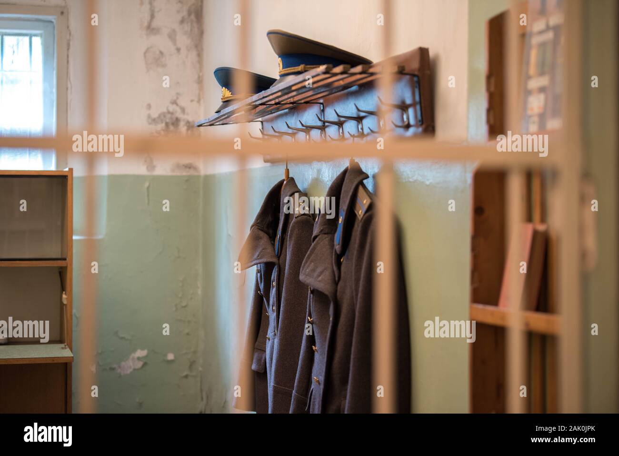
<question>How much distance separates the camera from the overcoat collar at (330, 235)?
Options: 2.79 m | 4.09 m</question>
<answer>2.79 m</answer>
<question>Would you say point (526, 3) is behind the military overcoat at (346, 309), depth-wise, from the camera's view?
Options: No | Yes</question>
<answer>No</answer>
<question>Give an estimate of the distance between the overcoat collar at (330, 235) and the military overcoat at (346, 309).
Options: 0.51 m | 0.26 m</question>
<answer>0.26 m</answer>
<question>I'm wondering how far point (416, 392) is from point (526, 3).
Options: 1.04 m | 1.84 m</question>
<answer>1.04 m</answer>
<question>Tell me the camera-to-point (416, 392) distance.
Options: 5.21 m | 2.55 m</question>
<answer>2.55 m</answer>
